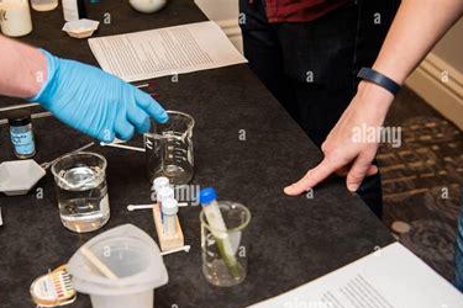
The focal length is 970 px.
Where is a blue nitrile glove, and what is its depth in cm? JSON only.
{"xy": [96, 101], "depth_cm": 109.1}
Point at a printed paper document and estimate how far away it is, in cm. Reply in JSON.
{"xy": [166, 51], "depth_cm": 142.7}
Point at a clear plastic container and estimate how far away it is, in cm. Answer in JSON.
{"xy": [127, 288], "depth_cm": 88.1}
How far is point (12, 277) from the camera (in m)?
0.997
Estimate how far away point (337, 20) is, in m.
1.314
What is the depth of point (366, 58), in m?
1.345
